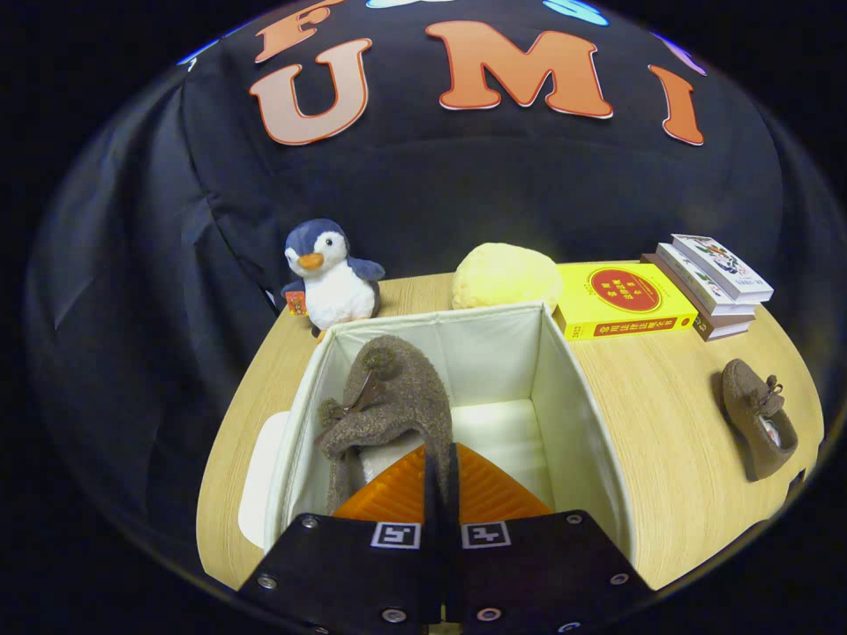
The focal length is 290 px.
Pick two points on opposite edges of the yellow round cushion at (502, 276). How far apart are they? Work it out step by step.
Physical size: about 15.3 cm
Edge pixels: (454, 275), (561, 279)
Size in the image = sqrt((561 - 454)^2 + (279 - 275)^2) = 107 px
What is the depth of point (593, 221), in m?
0.554
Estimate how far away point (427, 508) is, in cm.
8.2
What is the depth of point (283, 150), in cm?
46.8
